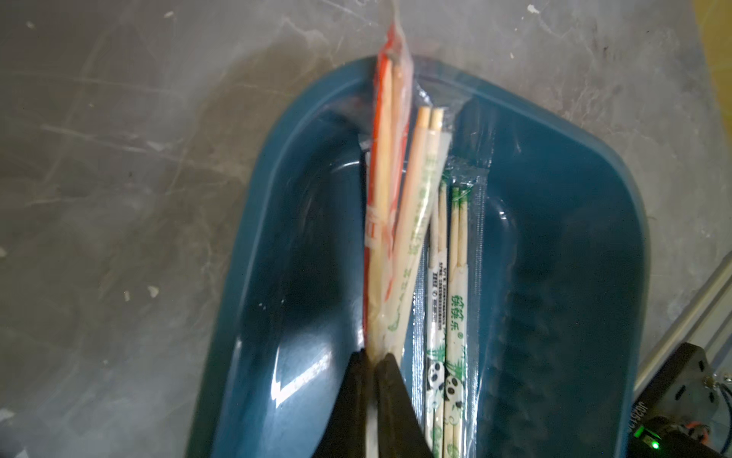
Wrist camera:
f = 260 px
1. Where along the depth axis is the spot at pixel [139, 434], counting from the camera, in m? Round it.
Roughly 0.11 metres from the viewpoint.
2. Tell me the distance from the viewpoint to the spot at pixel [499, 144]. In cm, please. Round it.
It's roughly 12 centimetres from the lens.
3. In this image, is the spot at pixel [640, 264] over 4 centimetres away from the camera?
Yep
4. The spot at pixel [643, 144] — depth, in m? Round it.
Roughly 0.21 metres from the viewpoint.
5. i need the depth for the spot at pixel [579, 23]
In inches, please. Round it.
Close to 7 inches.
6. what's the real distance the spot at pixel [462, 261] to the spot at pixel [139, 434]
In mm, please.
~172 millimetres
